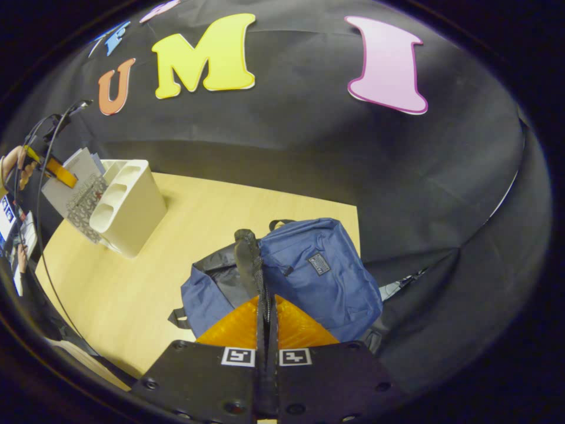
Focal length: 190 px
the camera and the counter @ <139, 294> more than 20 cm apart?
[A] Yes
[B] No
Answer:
A
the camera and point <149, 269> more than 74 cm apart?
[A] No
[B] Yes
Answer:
A
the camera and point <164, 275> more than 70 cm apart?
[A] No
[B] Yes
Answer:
A
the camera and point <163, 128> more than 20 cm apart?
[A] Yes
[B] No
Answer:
A
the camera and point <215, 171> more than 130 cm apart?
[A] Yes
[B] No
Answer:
B
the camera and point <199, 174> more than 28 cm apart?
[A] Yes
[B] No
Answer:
A
